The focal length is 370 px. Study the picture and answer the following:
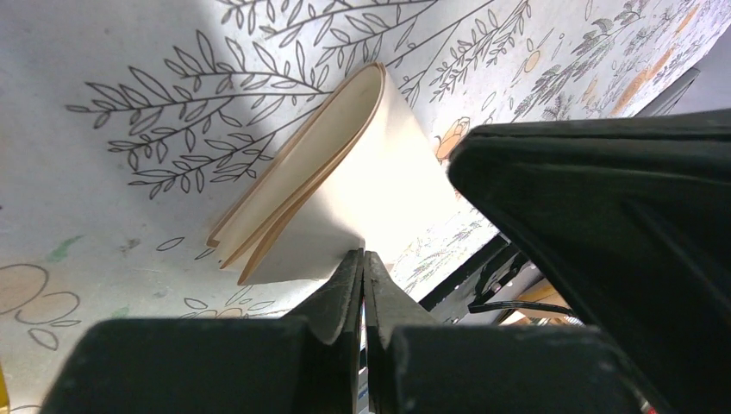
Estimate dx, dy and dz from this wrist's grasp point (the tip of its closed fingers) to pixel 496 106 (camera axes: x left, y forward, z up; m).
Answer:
(-0.056, 0.004, 0.062)

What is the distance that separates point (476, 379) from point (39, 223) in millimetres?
75

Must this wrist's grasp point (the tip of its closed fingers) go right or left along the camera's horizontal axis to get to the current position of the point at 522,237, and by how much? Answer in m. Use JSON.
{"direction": "right", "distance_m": 0.038}

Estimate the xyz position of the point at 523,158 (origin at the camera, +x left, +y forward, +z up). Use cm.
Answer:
(-3.2, 7.6, 1.1)

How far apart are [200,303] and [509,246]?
0.980ft

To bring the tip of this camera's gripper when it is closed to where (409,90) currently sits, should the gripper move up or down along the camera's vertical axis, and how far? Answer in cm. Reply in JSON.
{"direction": "up", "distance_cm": 5.4}

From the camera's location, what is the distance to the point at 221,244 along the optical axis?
9.8 cm

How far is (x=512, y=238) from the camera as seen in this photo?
0.288ft

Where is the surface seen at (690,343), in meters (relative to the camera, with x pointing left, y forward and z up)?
(-0.067, 0.076, -0.028)

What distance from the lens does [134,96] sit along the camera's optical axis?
0.061 metres

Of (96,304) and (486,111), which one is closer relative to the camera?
(96,304)

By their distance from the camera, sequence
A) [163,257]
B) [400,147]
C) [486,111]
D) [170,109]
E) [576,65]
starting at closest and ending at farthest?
1. [170,109]
2. [163,257]
3. [400,147]
4. [486,111]
5. [576,65]

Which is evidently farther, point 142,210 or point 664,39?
point 664,39

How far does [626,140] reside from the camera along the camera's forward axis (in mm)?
70

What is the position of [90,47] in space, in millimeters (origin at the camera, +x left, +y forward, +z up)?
(40, 53, 24)

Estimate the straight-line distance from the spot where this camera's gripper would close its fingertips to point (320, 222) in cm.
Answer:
3.7

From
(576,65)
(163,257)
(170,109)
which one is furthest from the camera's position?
(576,65)

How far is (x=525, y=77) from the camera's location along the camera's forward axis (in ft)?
0.505

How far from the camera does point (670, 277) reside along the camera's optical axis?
0.072m

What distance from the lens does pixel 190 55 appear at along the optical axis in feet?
0.207

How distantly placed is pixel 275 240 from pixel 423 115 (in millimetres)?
62

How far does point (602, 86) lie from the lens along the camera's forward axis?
0.236 metres

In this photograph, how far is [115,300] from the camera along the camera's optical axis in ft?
0.282

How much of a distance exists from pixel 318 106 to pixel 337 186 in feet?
0.092

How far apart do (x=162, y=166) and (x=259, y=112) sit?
0.022 metres

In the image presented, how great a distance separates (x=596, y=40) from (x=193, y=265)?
204 millimetres

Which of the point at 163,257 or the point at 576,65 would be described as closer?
the point at 163,257
